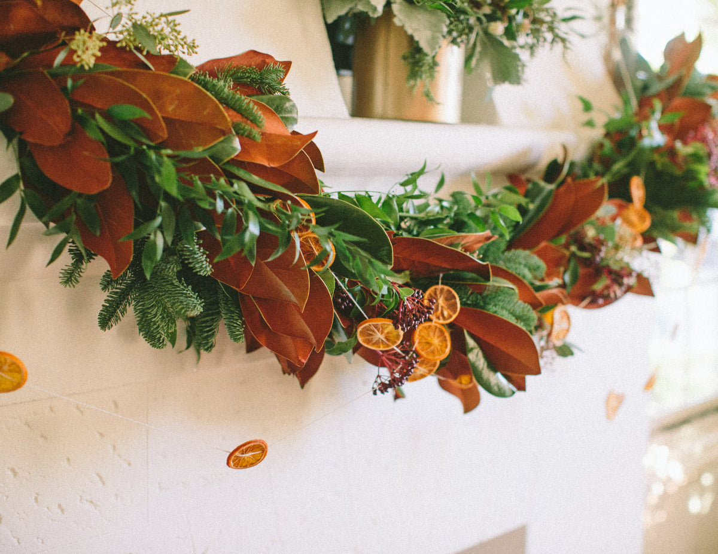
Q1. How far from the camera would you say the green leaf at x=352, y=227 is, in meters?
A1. about 0.704m

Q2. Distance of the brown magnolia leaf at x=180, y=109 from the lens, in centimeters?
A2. about 60.6cm

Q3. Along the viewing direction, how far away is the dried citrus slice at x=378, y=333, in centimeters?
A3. about 75.9cm

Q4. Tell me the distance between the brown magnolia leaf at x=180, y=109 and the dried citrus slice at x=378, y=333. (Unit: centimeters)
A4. about 34.1cm

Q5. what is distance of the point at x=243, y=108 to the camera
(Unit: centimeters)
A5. about 65.0cm

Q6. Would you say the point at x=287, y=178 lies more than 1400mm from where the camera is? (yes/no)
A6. no

